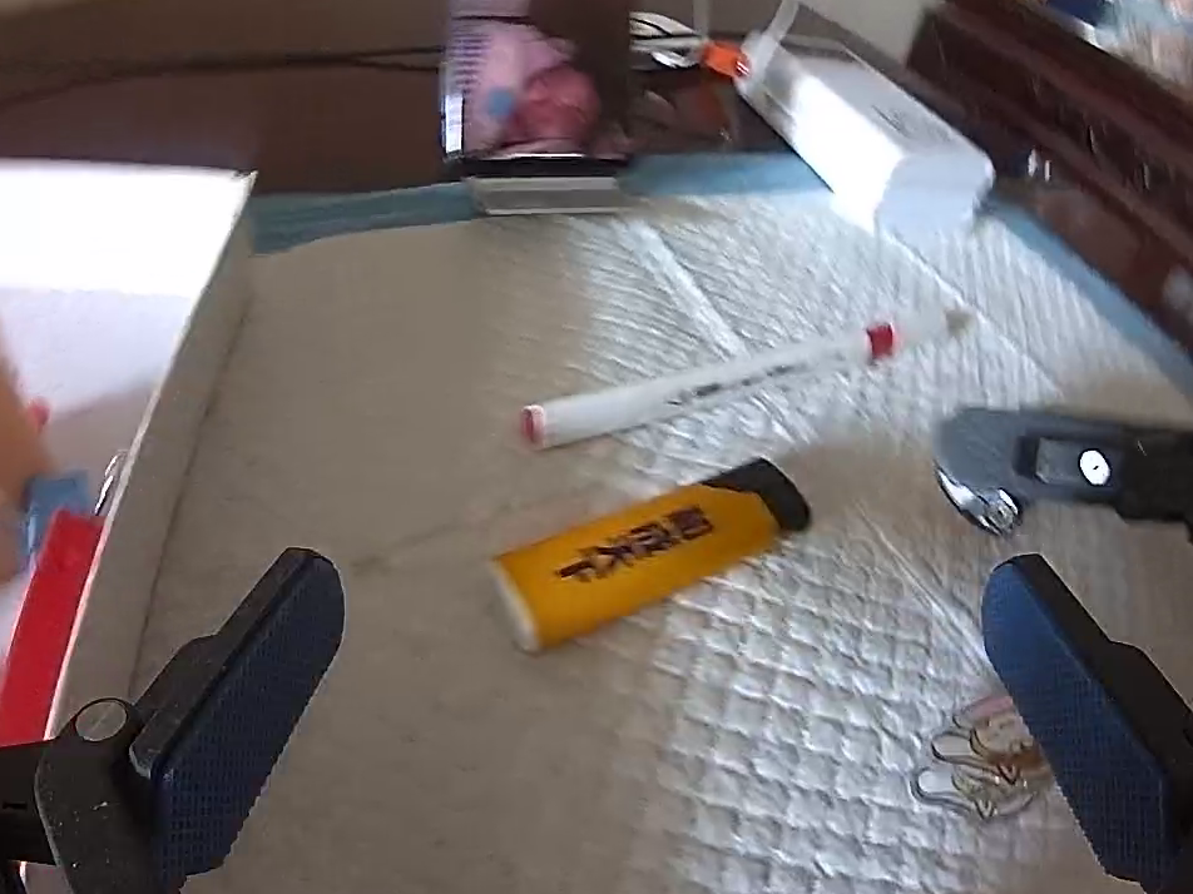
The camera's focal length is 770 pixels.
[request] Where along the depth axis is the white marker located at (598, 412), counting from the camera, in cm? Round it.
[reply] It's about 20 centimeters away.
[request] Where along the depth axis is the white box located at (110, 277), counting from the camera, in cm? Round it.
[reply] It's about 20 centimeters away.
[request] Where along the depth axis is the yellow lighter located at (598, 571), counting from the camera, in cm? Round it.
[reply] It's about 16 centimeters away.
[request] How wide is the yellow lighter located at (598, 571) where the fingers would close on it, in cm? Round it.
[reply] Best guess: 2 centimeters.
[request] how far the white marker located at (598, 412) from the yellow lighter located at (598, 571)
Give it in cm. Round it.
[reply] I get 5 centimeters.
